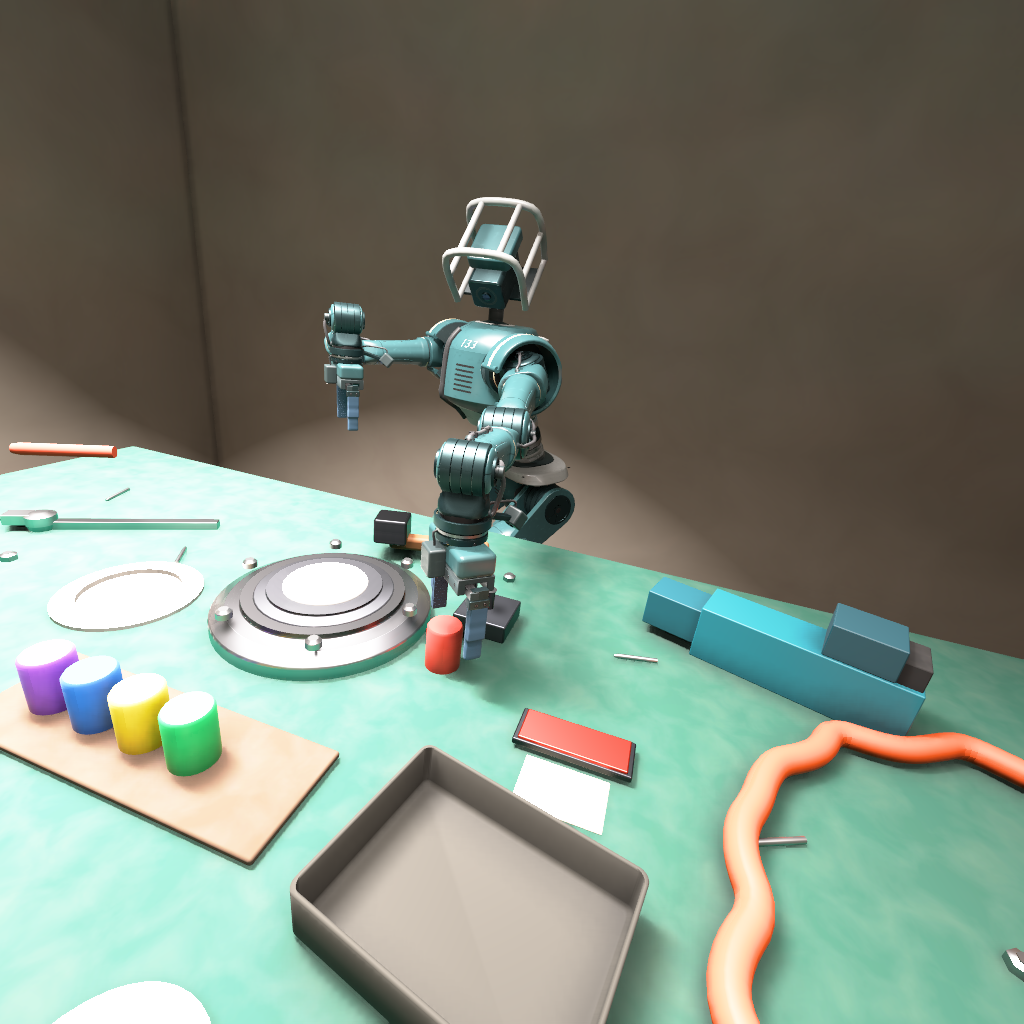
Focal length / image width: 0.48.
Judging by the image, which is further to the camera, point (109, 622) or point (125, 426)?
point (125, 426)

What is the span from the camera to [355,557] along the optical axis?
82.9cm

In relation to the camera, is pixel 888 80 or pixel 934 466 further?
pixel 934 466

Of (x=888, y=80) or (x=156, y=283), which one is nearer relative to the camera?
(x=888, y=80)

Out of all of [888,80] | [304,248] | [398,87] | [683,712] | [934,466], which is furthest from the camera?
[304,248]

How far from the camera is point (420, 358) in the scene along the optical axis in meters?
1.430

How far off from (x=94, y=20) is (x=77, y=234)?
81.7 cm

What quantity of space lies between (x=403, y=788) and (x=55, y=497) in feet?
3.230

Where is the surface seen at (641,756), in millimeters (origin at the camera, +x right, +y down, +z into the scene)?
(143, 270, 566)

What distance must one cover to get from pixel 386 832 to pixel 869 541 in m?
2.325

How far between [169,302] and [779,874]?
10.513 ft

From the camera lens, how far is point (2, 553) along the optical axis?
77.3cm

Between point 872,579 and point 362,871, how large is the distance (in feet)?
7.916

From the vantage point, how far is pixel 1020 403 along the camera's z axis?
1.834 meters

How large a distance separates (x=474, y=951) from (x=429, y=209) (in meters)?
2.506

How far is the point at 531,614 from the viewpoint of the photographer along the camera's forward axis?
80.3 cm

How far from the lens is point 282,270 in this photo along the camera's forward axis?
2547mm

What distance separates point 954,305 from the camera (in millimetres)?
1801

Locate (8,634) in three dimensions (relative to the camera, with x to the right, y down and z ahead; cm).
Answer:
(-61.8, 15.0, 63.0)

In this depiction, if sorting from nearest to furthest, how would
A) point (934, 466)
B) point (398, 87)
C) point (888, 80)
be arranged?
point (888, 80), point (934, 466), point (398, 87)

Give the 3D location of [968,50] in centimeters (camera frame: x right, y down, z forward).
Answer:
(141.8, -143.3, 159.2)

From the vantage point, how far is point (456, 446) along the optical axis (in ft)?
1.863

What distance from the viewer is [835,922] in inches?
16.80
